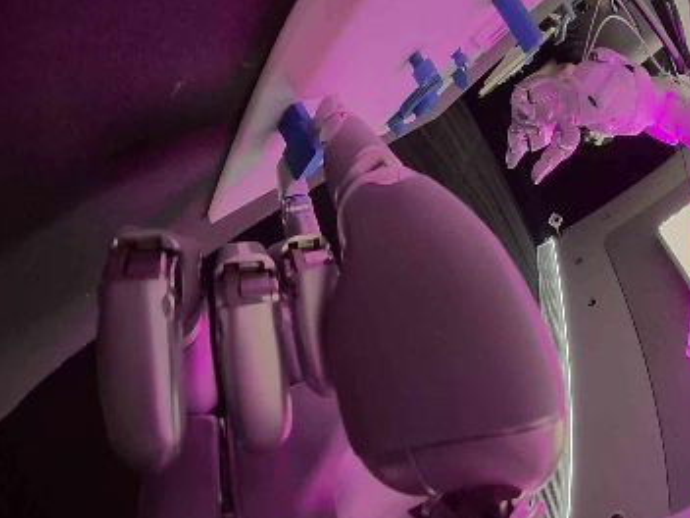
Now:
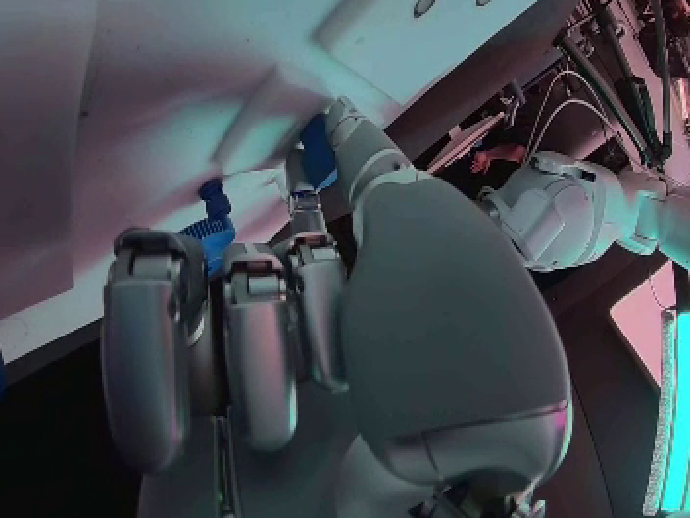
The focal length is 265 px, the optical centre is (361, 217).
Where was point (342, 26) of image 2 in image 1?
out of view
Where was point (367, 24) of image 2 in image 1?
out of view
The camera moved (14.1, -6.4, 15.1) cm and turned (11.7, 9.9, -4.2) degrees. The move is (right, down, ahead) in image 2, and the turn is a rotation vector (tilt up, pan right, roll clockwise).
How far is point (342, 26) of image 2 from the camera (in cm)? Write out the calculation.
In image 1: out of view, so can't triangulate
Estimated depth ≈ 8.8 cm
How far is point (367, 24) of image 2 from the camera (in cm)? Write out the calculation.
In image 1: out of view, so can't triangulate
Estimated depth ≈ 9.2 cm
